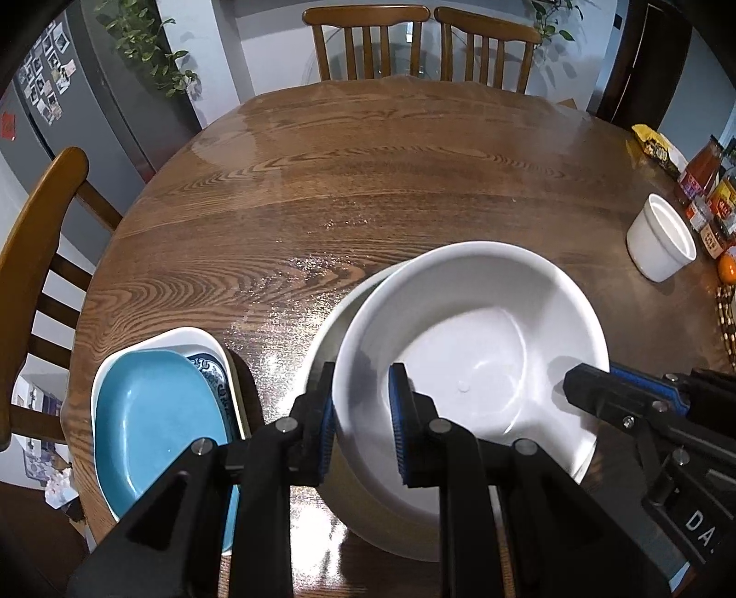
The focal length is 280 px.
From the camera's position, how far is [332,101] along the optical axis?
33.6 centimetres

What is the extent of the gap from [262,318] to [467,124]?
13.04 inches

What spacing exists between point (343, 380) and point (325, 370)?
1.2 centimetres

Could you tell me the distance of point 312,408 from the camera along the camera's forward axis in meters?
0.088

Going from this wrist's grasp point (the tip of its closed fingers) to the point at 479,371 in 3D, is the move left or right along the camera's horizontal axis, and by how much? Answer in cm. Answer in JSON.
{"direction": "right", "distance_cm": 5.6}

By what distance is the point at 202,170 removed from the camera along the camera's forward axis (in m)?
0.278

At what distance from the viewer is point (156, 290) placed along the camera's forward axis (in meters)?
0.202

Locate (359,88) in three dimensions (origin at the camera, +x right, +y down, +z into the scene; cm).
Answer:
(-1.6, -34.2, 36.0)

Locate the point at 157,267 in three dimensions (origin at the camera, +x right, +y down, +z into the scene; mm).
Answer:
(-203, -31, 213)

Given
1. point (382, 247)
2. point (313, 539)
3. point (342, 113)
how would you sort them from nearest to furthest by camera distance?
point (313, 539) → point (382, 247) → point (342, 113)

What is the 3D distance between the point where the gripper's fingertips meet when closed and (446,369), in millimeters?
39

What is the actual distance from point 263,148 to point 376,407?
1.026ft

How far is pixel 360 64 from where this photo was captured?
77.7 cm

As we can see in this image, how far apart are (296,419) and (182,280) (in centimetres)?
19.3

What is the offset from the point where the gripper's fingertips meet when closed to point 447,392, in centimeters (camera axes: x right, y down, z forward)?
(3.9, 1.1, 0.2)

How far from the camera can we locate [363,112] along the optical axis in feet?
1.031

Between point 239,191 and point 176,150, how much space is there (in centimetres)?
106.6

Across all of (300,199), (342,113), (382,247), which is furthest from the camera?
(342,113)

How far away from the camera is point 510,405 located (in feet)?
0.411

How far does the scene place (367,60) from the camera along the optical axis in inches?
29.43

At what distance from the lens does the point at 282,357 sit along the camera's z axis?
0.569ft

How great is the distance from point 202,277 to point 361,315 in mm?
171

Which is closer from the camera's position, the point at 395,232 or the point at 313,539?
the point at 313,539

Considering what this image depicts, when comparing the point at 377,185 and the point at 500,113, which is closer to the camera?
the point at 377,185

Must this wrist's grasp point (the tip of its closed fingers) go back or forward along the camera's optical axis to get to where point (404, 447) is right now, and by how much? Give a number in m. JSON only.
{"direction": "back", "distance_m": 0.059}

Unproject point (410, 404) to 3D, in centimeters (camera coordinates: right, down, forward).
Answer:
(1.4, 3.5, 8.9)

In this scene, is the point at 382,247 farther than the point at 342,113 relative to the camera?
No
